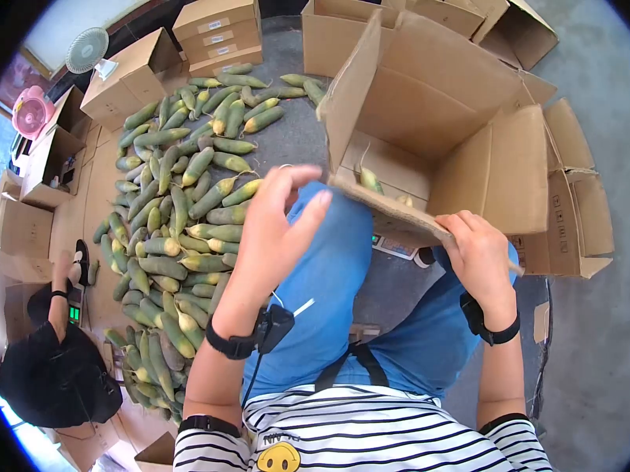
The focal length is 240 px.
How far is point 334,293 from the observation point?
0.339m

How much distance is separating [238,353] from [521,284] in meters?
1.115

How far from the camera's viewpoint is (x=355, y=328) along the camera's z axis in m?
0.755

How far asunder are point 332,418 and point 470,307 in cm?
23.4

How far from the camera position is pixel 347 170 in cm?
70.2

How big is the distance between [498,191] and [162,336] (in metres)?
0.978

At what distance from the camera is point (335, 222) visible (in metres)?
0.330

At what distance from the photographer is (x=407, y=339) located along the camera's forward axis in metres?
0.399

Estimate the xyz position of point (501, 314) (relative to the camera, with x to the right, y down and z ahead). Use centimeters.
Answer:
(22.3, 9.2, 21.5)

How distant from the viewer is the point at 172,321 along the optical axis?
62.1 cm

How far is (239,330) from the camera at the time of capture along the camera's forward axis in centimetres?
22.2

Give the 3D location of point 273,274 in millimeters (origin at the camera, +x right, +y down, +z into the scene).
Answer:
(-36, 33, 205)

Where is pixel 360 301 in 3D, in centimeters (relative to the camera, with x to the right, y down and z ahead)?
(14.9, 21.9, 78.0)

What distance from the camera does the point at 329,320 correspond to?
1.134 ft

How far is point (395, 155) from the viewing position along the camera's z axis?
0.693 metres

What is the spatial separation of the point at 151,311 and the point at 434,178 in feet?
3.472

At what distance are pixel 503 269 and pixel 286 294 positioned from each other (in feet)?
0.985

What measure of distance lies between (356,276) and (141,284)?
2.300 ft
